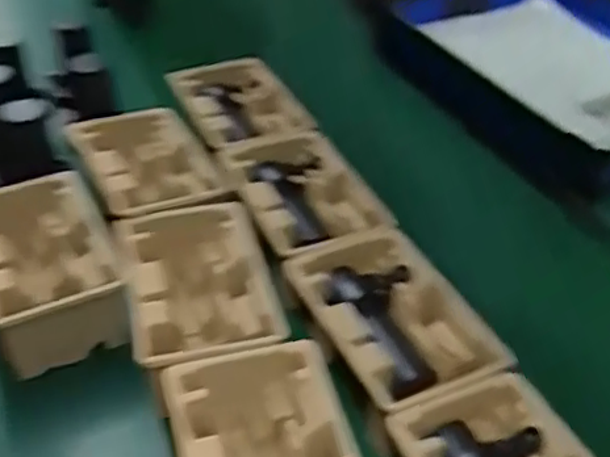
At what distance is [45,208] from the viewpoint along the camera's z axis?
90.1 centimetres

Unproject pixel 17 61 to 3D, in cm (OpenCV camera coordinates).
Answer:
(-36.5, -21.3, 93.5)

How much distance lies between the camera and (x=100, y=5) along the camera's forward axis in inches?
55.56

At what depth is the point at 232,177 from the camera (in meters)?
0.911

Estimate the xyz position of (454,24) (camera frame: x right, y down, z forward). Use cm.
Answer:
(30.1, -41.3, 150.7)

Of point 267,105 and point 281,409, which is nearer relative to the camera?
point 281,409

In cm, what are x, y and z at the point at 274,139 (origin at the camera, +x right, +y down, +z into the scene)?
(-4.2, -12.0, 100.7)

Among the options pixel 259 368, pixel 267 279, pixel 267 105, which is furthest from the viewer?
pixel 267 105

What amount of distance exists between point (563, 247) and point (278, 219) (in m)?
0.609

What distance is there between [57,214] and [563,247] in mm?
827

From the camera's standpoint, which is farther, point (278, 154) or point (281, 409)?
point (278, 154)

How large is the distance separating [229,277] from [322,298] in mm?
108

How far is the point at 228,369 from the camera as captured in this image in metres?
0.717

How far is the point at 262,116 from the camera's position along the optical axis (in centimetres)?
108.3

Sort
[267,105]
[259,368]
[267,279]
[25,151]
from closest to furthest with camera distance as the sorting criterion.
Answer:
[259,368] → [267,279] → [25,151] → [267,105]

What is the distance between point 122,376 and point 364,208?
1.207 ft

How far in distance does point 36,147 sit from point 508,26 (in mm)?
1018

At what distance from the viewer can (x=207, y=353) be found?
2.315ft

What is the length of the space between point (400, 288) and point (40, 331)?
14.95 inches

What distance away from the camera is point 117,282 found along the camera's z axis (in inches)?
30.36

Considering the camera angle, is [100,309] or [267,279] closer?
[100,309]

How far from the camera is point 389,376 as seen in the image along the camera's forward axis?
0.739 metres

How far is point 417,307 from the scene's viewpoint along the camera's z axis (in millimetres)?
798
